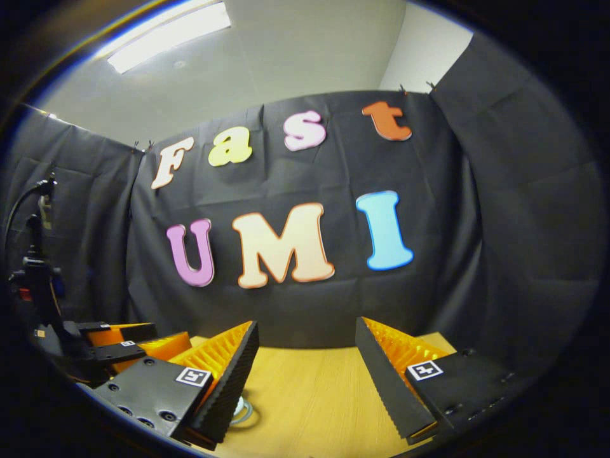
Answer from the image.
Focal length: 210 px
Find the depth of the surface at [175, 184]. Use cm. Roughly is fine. I'd estimate 90 centimeters.
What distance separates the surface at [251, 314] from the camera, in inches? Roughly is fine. Roughly 29 inches.
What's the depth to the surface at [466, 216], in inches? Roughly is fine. 28 inches.
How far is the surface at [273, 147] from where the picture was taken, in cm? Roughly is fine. Roughly 89 centimeters.
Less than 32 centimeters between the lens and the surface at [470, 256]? Nope.
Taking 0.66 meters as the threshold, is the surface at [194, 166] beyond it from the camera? Yep.
